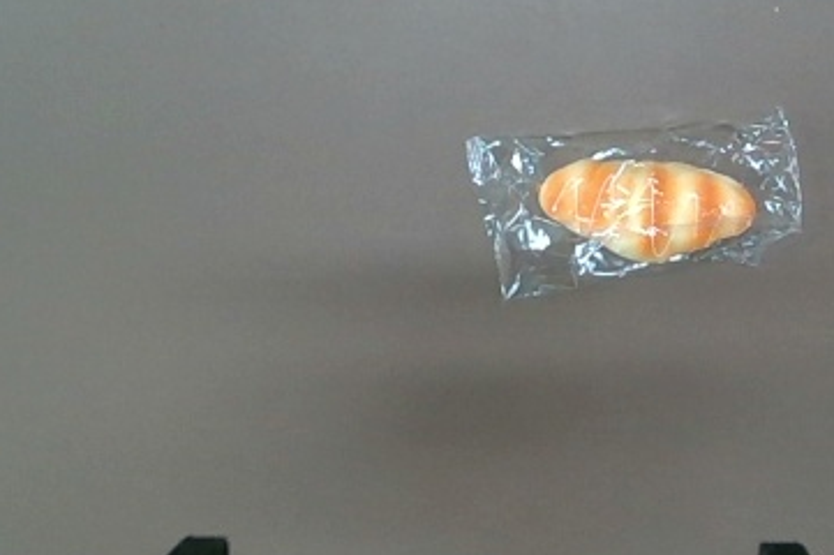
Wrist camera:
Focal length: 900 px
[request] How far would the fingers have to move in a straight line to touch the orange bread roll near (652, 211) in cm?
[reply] 36.8
